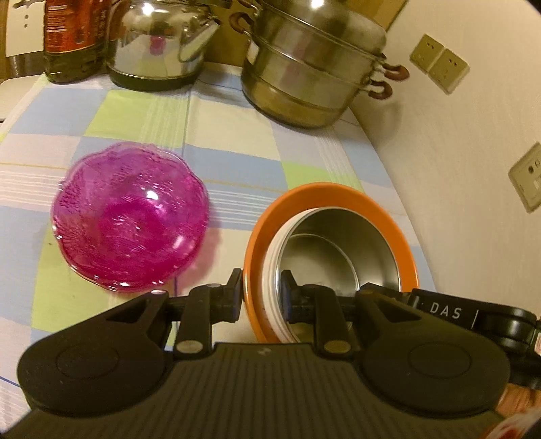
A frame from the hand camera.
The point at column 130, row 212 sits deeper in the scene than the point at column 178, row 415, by 25 cm.
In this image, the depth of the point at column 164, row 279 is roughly 23 cm.
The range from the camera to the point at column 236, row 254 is 31 cm.
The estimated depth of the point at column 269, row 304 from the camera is 13 cm.
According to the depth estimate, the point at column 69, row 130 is 31 cm from the camera.
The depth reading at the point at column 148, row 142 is 36 cm.
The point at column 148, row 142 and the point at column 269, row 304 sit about 34 cm from each other.
